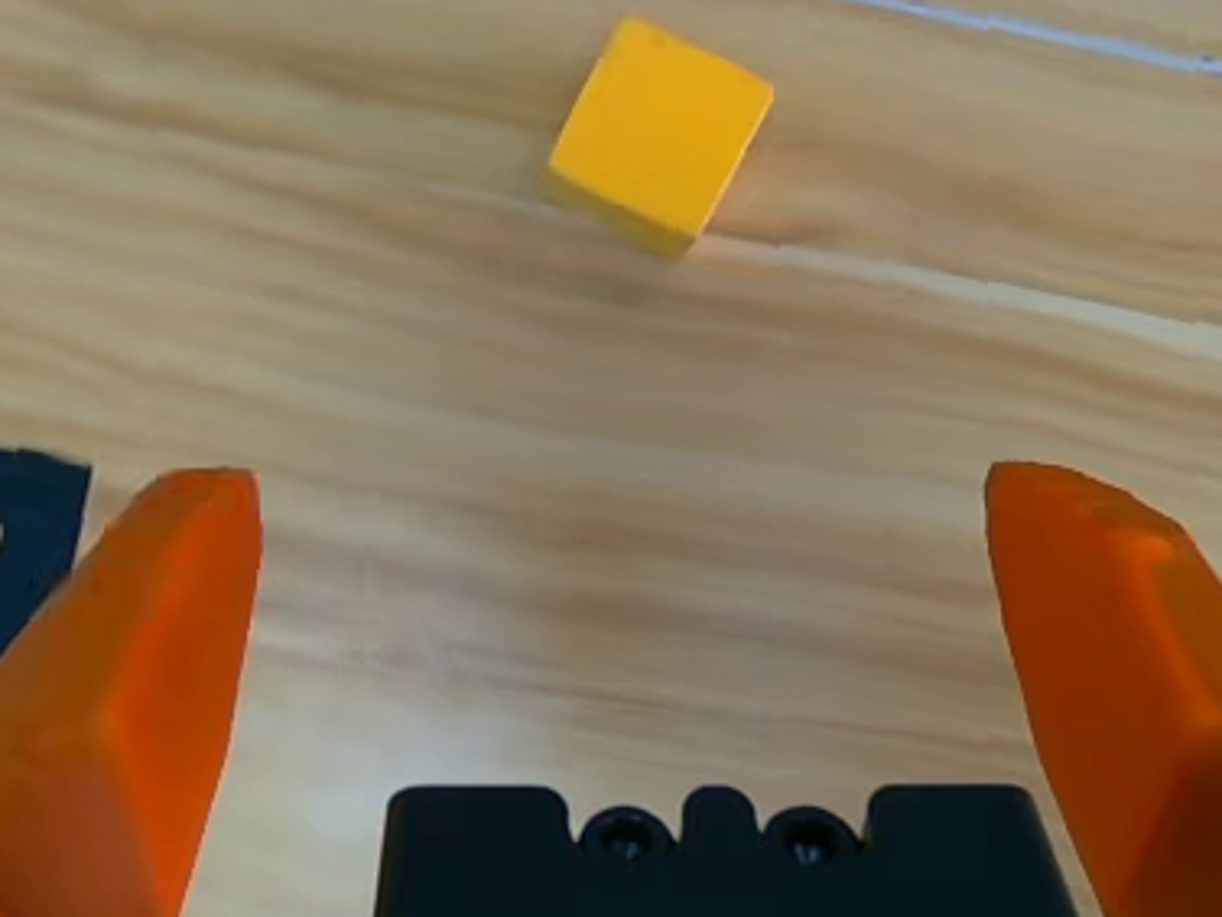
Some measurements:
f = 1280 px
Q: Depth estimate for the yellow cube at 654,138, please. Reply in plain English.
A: Estimated at 28.2 cm.
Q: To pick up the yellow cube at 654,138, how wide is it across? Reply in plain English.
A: I'd estimate 3.7 cm.
